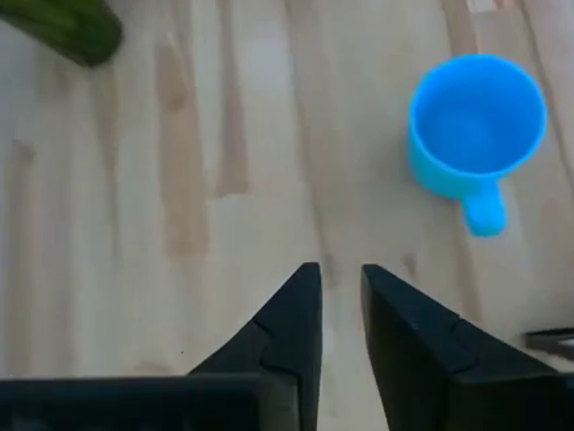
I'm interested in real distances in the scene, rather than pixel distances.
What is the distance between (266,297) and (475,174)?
20.0 cm

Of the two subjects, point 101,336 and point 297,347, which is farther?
point 101,336

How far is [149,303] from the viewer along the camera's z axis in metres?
0.40

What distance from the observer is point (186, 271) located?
1.320ft

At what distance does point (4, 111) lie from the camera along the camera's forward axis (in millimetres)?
479

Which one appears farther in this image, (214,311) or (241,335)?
(214,311)

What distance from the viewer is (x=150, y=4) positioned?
0.47 m

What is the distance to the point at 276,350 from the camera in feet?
0.21

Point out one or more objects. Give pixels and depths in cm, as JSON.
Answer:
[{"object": "dark green cup", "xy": [55, 11], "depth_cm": 38.8}, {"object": "bright blue mug", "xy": [475, 118], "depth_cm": 34.6}]

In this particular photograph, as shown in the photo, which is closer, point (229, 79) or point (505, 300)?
point (505, 300)

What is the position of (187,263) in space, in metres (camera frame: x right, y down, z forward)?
(-0.090, 0.043, 0.403)

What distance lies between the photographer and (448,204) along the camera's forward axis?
363 millimetres

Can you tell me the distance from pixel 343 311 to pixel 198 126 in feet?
0.73

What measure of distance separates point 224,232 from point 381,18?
0.25m

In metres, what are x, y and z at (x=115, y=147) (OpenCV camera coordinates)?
(-0.171, -0.068, 0.442)

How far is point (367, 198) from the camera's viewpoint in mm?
379

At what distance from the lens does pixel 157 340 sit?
1.298 feet

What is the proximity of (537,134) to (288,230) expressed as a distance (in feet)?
0.69
